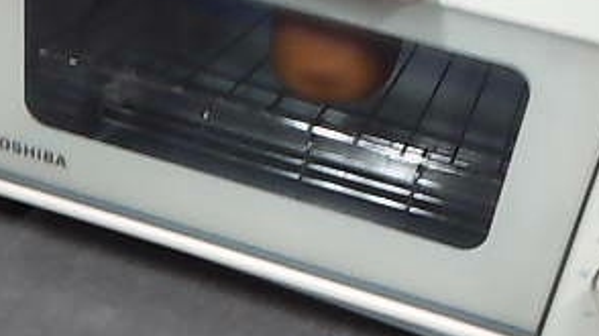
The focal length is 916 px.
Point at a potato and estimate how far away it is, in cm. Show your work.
Pixel: (328, 59)
Opposite edges: (272, 48), (387, 76)
Size in the image = sqrt((387 - 272)^2 + (76 - 48)^2) = 118 px
True size ≈ 4.9 cm
Depth = focal length * true size / size in the image = 916 * 4.9 / 118 = 38.0 cm
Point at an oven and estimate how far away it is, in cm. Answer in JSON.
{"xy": [279, 218], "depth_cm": 41.7}
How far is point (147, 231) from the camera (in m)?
0.434
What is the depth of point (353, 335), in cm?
44.3
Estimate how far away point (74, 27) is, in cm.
40.2
